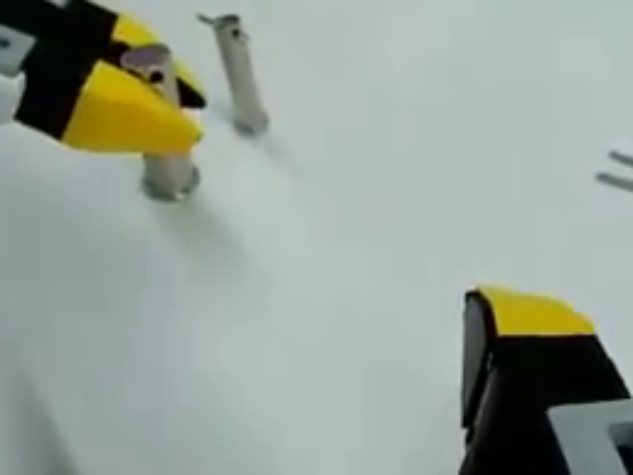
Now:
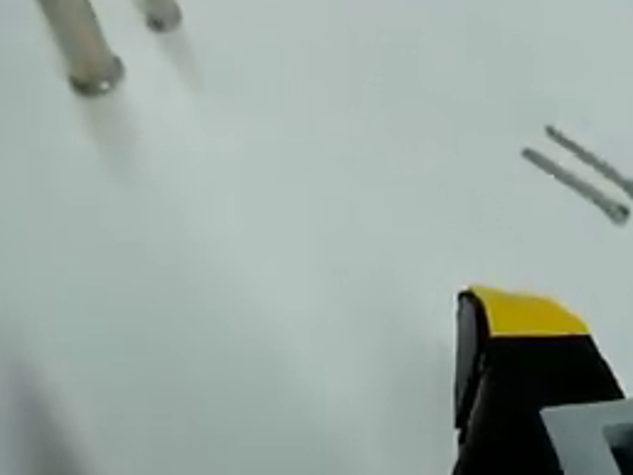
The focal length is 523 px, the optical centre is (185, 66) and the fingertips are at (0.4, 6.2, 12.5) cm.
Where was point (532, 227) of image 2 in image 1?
[617, 234]
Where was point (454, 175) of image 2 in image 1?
[541, 208]
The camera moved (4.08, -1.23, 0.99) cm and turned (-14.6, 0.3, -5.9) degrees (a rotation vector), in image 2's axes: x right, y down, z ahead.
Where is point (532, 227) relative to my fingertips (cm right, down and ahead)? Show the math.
In image 1: (617, 234)
Lens distortion: too large to triangulate
Depth by eye: about 14.7 cm
Right of the camera: about 12.1 cm
Down from the camera: about 5.6 cm
Offset = (right, down, depth) - fingertips = (12.1, 5.6, 14.7) - (0.4, 6.2, 12.5) = (11.7, -0.6, 2.2) cm
Is that point where the fingertips would close? no
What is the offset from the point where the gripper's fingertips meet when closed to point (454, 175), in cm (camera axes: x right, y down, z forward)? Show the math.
In image 1: (541, 208)
Lens distortion: too large to triangulate
Depth by eye: about 16.8 cm
Right of the camera: about 9.7 cm
Down from the camera: about 4.0 cm
Offset = (right, down, depth) - fingertips = (9.7, 4.0, 16.8) - (0.4, 6.2, 12.5) = (9.3, -2.2, 4.3) cm
Is that point where the fingertips would close? no
